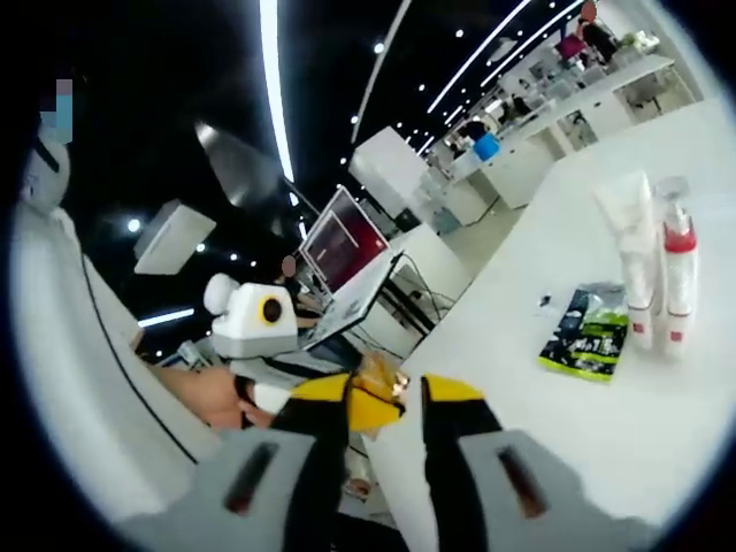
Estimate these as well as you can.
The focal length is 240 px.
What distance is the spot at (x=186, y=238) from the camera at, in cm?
203.2cm
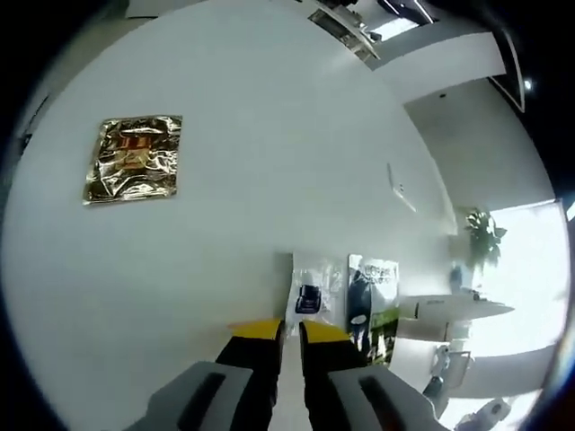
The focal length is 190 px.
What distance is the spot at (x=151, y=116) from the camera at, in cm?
8.5cm
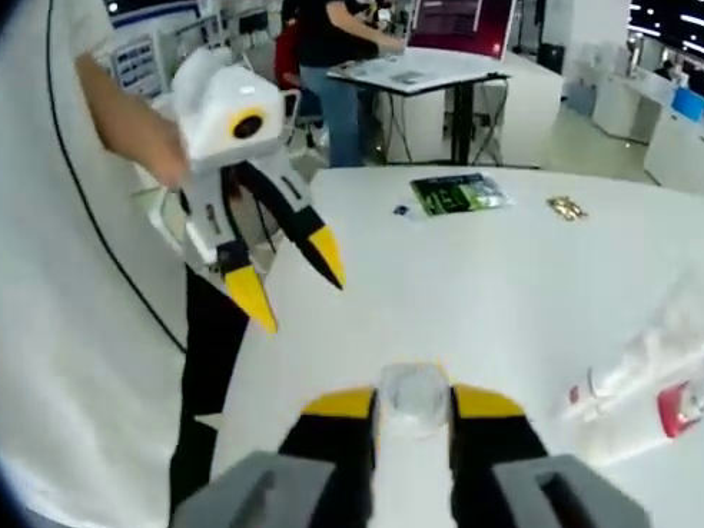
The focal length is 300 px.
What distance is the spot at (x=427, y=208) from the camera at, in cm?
46.0cm
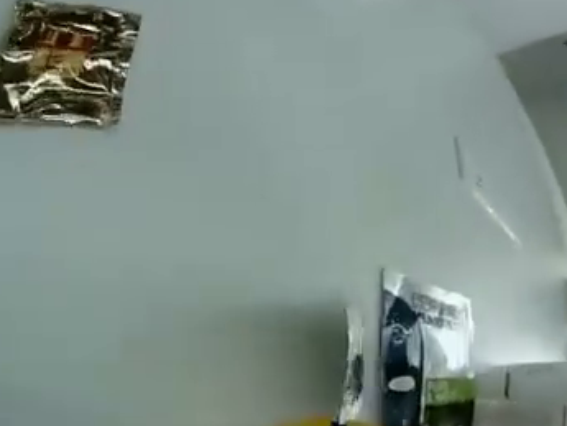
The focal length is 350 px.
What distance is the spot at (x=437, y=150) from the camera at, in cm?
28.8cm
